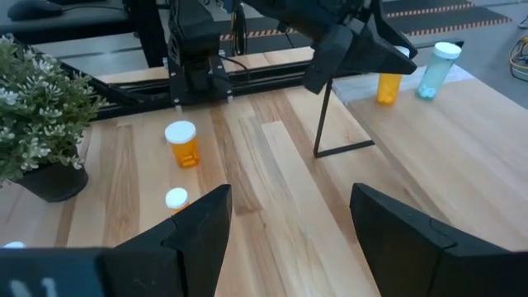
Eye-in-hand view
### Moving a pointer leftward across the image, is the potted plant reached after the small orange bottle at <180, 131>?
Yes.

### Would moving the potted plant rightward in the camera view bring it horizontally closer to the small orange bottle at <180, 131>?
Yes.

